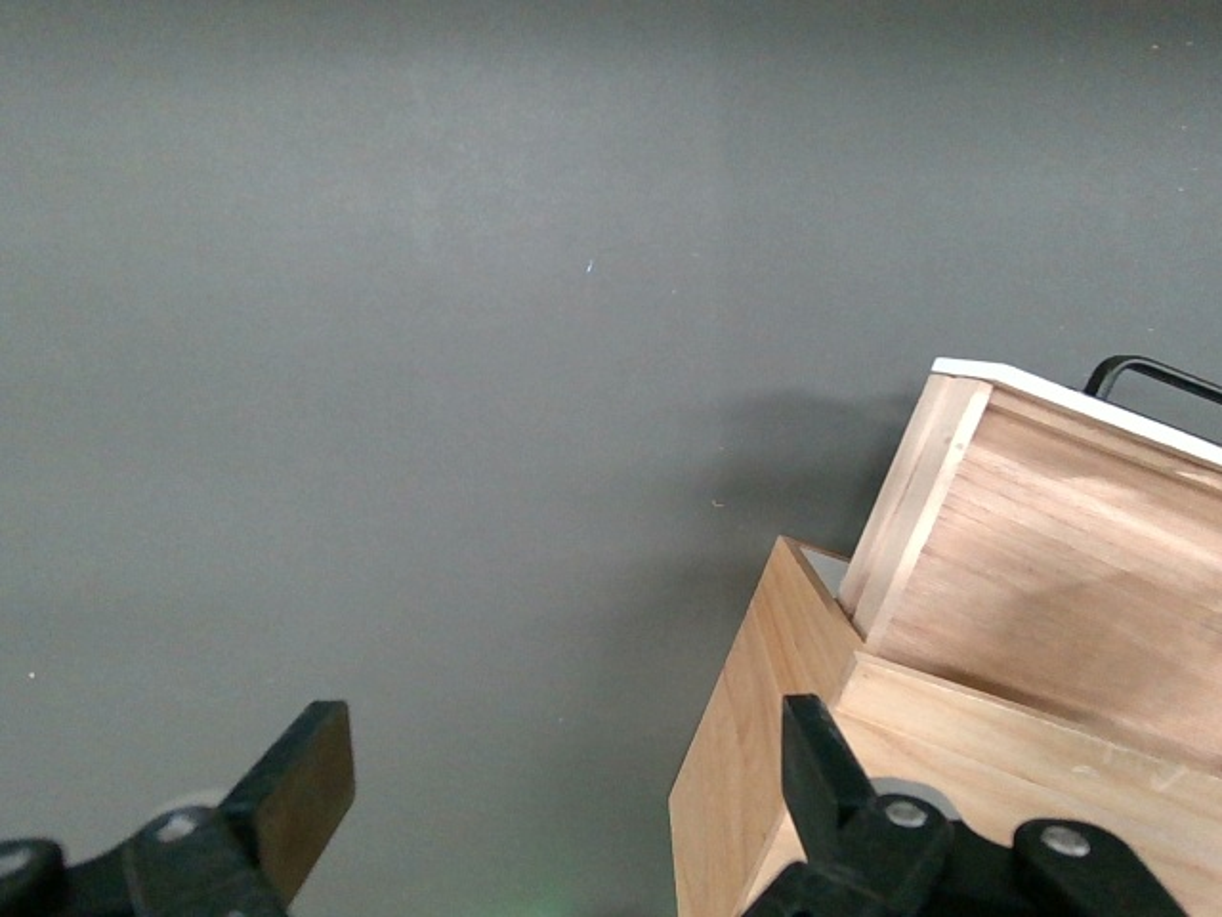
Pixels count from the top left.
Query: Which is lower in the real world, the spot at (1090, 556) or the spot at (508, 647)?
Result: spot at (508, 647)
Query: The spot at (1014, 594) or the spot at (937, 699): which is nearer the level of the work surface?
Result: spot at (1014, 594)
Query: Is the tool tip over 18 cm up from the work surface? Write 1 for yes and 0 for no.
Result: 1.
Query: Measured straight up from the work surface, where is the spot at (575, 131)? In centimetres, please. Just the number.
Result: 0.0
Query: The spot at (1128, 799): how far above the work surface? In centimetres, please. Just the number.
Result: 21.4
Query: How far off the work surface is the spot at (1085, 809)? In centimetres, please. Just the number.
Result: 21.4
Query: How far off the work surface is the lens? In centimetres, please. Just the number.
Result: 56.0
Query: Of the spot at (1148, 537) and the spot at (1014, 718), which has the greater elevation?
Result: spot at (1014, 718)
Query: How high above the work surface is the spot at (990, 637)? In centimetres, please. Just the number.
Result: 12.7
